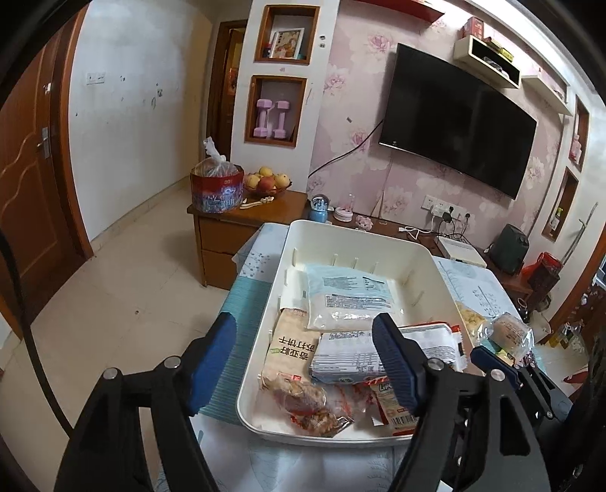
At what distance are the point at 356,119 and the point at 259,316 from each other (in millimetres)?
1183

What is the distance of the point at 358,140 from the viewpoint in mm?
1145

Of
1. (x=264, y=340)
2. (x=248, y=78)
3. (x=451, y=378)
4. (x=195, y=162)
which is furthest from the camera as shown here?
(x=195, y=162)

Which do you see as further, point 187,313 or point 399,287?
point 187,313

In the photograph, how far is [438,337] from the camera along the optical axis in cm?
19.4

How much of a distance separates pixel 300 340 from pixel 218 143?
273.3 centimetres

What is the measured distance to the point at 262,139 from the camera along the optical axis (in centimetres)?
112.0

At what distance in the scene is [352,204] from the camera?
4.135 feet

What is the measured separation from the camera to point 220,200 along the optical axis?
88.1 centimetres

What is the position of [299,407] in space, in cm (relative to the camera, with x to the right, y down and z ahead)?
(-0.1, 13.9, 18.3)

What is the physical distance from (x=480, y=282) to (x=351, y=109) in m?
1.06

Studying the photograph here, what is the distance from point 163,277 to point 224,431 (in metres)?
1.27

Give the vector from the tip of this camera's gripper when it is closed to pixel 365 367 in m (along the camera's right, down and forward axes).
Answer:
(0.063, 0.073, 0.073)

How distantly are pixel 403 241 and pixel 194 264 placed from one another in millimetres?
1286

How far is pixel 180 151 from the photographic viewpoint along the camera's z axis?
209.3 centimetres

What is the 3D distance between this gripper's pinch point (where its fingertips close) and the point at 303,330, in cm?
16.8

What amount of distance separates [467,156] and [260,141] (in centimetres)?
118.6

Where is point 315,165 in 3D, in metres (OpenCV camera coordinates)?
(0.082, -0.524, 1.263)

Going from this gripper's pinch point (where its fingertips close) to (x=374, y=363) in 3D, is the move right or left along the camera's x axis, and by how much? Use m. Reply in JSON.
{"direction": "right", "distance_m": 0.071}

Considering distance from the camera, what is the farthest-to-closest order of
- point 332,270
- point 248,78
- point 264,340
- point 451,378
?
point 248,78, point 332,270, point 264,340, point 451,378

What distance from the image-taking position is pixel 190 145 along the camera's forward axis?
2242mm

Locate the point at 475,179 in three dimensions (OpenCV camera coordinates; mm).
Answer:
(1108, -489, 1112)

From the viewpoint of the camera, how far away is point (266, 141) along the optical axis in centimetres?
111.9

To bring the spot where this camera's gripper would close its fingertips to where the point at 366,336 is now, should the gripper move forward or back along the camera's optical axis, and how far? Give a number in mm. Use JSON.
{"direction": "forward", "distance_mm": 103}

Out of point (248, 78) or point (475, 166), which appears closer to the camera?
point (248, 78)

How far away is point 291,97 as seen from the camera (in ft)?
3.38
